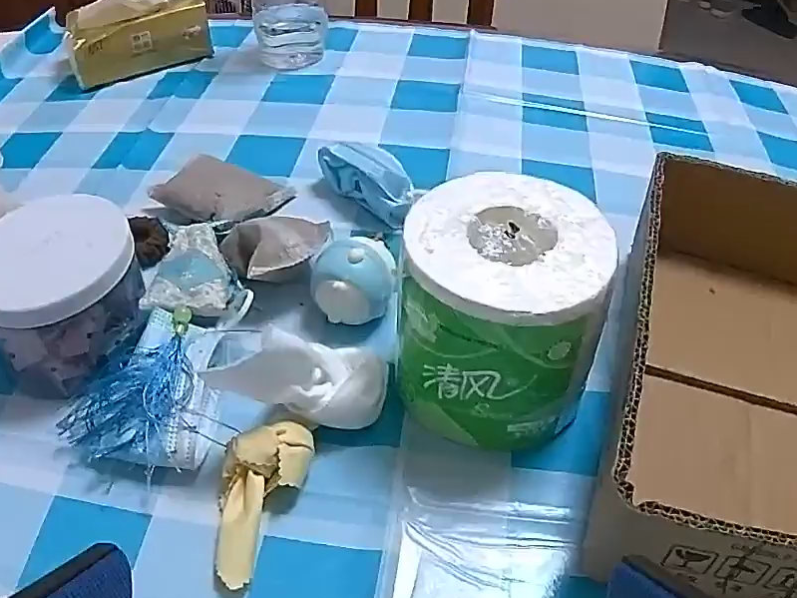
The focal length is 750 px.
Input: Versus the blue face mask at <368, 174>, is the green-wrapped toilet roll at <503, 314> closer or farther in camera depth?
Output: closer
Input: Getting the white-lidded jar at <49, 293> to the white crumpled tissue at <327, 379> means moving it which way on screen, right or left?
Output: right
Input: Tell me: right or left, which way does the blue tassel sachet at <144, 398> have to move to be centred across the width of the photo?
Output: right
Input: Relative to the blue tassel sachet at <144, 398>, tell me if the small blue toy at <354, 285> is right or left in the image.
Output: right
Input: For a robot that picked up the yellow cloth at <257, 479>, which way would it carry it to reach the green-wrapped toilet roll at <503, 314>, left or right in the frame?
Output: right
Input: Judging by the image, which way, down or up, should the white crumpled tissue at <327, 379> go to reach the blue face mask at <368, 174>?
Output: up
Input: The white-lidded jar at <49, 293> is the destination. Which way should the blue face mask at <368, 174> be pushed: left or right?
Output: left
